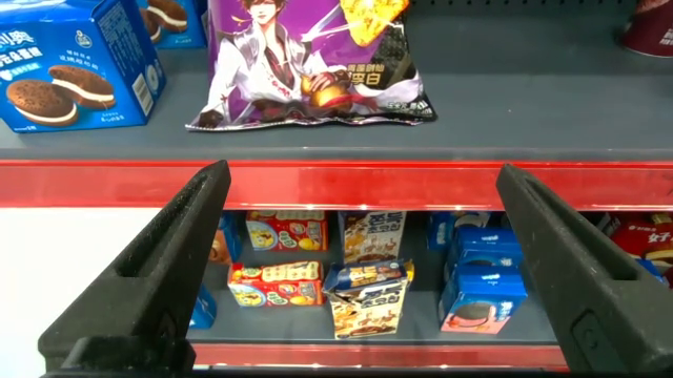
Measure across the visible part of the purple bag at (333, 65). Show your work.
Physical span ≈ 14.7 cm
Opposite edges: (211, 65), (413, 65)
Apparent span = 413 − 211 = 202 px
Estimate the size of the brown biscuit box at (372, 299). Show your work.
Physical span ≈ 10.2 cm
Opposite edges: (330, 302), (403, 297)
Apparent span = √((403 − 330)² + (302 − 297)²) = 73 px
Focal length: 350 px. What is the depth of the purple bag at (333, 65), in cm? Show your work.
Depth = focal length × physical span ÷ apparent span = 350 × 14.7 ÷ 202 = 25.5 cm
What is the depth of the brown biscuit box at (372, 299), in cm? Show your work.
Depth = focal length × physical span ÷ apparent span = 350 × 10.2 ÷ 73 = 48.9 cm
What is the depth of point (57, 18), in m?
0.222
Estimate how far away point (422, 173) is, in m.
0.257
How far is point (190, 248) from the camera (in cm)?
9.2
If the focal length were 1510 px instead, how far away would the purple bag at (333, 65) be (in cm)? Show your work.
Depth = focal length × physical span ÷ apparent span = 1510 × 14.7 ÷ 202 = 109.9 cm
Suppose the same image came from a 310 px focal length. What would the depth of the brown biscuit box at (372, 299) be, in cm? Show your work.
Depth = focal length × physical span ÷ apparent span = 310 × 10.2 ÷ 73 = 43.3 cm
